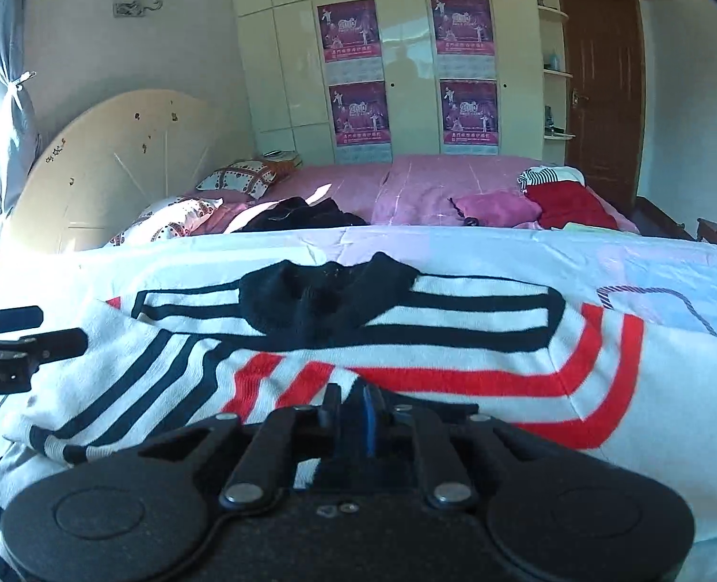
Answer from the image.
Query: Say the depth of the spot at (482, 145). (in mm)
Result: I'd say 2133mm.
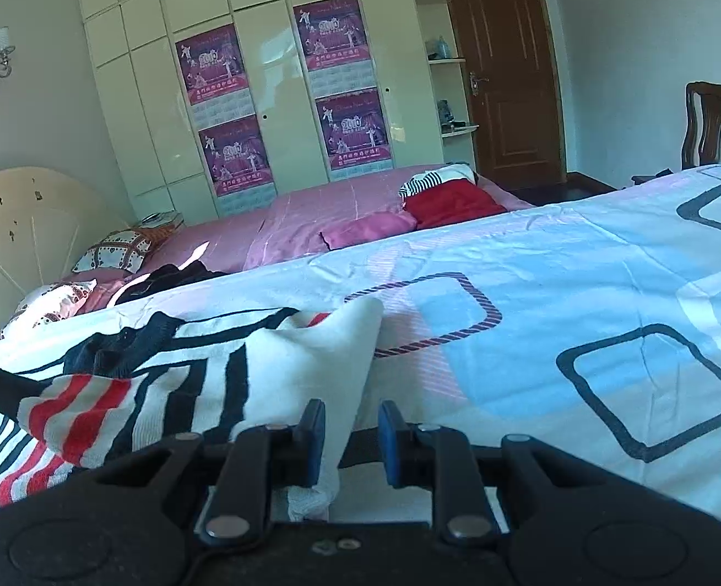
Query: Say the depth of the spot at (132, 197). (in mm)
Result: I'd say 2320mm.
